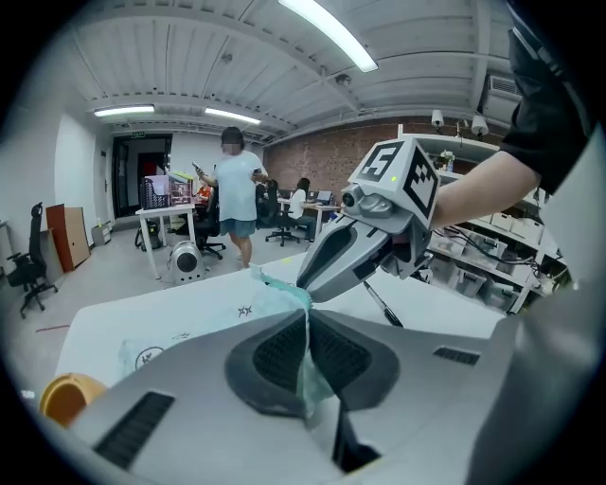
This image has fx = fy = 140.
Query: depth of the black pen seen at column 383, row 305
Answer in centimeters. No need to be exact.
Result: 24
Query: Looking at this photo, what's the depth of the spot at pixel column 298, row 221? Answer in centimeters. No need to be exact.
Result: 255
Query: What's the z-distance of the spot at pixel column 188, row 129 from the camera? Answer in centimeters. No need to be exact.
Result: 260
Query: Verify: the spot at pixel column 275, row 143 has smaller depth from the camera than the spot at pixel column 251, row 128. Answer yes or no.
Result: no
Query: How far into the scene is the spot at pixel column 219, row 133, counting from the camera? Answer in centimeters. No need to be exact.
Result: 319
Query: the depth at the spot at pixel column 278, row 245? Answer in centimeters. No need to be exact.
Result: 255
